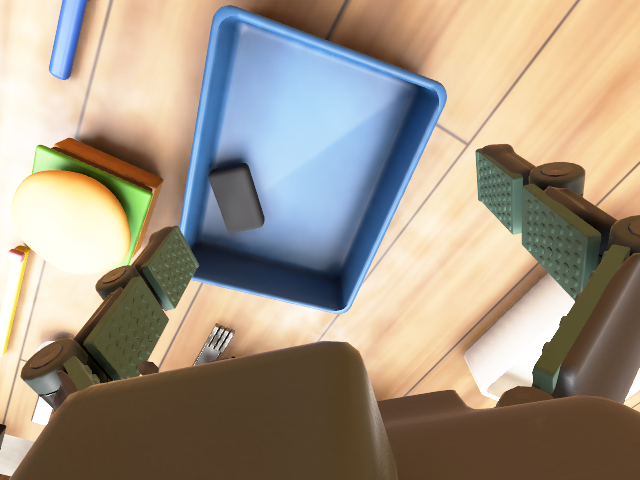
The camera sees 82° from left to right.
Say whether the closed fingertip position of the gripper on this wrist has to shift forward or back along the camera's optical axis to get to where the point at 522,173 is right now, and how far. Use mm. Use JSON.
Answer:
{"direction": "back", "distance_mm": 44}

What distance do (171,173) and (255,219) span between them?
0.226ft

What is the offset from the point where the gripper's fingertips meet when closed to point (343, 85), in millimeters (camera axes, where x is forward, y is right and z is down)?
(64, 13, -86)

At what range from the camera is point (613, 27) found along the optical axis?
0.746ft

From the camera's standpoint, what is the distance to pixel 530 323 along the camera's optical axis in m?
0.306

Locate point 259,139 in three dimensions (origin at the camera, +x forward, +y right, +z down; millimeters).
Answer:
(251, -41, -69)

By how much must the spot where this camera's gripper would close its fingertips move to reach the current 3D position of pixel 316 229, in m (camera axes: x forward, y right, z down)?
(0.114, -0.005, 0.005)

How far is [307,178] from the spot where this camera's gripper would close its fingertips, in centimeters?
10.0

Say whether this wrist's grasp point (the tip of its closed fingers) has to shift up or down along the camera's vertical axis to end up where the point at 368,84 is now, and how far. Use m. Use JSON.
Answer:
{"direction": "up", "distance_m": 0.087}

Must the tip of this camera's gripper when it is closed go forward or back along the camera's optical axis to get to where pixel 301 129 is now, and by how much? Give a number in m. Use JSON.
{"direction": "forward", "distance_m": 0.077}

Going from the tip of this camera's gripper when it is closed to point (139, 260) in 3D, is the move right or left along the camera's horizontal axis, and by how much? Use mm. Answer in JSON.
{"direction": "left", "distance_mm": 76}

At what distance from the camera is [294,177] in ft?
0.869

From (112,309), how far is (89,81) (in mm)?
182

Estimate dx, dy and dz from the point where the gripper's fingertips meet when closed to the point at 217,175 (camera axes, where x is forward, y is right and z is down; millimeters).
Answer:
(77, -71, -31)

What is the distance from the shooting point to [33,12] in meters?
0.215

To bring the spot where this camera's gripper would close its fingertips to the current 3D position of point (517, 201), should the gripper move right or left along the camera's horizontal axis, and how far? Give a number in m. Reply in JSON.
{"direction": "right", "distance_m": 0.068}

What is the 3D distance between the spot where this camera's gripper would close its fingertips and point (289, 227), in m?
0.116

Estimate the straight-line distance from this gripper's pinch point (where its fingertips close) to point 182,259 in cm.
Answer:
7.0

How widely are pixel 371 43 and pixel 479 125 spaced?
0.093 meters

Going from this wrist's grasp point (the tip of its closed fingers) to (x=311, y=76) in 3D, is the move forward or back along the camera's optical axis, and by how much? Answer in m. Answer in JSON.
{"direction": "forward", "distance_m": 0.061}
